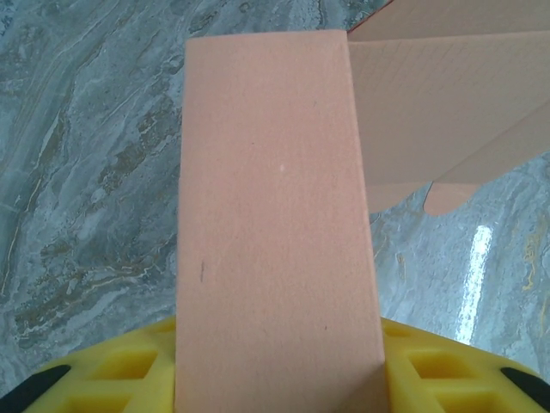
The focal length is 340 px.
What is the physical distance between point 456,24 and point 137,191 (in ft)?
1.066

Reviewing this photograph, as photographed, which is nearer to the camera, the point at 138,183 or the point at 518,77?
the point at 518,77

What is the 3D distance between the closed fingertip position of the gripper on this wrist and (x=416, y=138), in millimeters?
108

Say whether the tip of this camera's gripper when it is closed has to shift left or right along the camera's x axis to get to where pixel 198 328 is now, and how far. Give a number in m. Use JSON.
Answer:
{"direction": "left", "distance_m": 0.017}

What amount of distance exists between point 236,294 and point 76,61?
0.435 metres

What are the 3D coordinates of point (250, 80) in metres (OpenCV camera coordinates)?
(-0.007, -0.029, 0.077)

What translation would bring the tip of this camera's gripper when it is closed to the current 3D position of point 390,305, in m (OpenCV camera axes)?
(0.102, 0.056, 0.218)

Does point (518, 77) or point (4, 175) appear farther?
point (4, 175)

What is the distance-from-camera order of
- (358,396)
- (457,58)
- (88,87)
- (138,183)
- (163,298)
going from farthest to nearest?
1. (88,87)
2. (138,183)
3. (163,298)
4. (457,58)
5. (358,396)

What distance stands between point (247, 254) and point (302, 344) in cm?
2.0

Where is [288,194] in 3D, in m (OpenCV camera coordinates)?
(0.002, -0.003, 0.072)

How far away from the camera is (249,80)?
0.253 ft

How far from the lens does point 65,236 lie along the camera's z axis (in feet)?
1.126

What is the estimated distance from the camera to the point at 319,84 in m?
0.077

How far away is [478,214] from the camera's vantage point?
324 millimetres

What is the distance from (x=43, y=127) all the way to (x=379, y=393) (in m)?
0.436

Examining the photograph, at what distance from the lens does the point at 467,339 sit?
0.301 meters

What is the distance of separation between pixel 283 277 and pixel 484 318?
314 millimetres

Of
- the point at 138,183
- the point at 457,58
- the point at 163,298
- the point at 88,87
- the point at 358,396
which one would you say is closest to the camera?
the point at 358,396

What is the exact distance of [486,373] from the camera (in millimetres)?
61

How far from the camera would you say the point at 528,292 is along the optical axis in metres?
0.307

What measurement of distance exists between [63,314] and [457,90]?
374 mm

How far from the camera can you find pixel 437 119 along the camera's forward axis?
0.138m

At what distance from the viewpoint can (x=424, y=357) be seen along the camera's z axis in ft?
0.230

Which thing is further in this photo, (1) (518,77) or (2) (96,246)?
(2) (96,246)

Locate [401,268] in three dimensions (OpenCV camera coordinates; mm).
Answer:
(116, 58, 318)

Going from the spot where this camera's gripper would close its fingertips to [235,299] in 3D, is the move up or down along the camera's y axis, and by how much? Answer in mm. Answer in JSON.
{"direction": "up", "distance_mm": 17}
